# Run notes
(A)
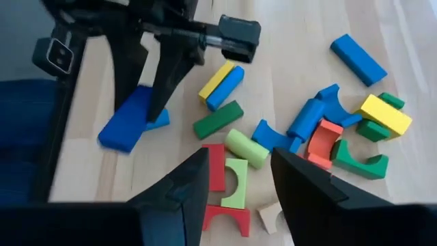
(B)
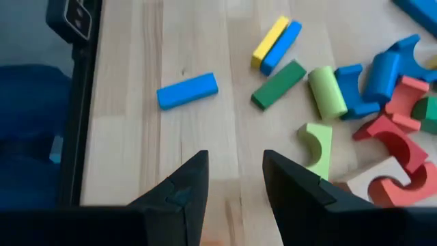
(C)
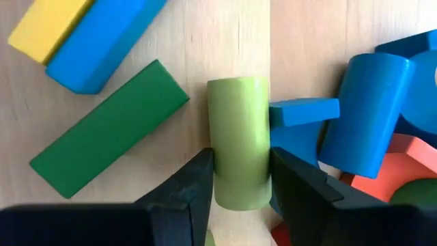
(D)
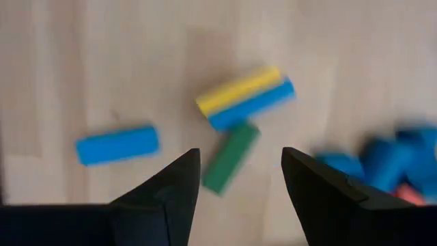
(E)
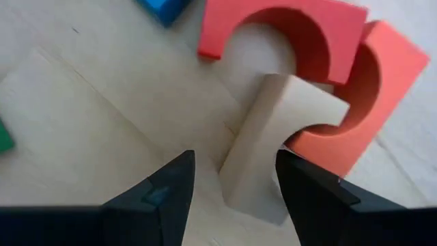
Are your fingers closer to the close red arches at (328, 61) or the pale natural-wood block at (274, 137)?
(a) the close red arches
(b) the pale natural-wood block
b
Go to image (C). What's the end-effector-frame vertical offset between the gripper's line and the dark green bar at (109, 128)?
up 0.020 m
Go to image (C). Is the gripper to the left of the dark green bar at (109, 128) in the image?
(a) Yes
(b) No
b
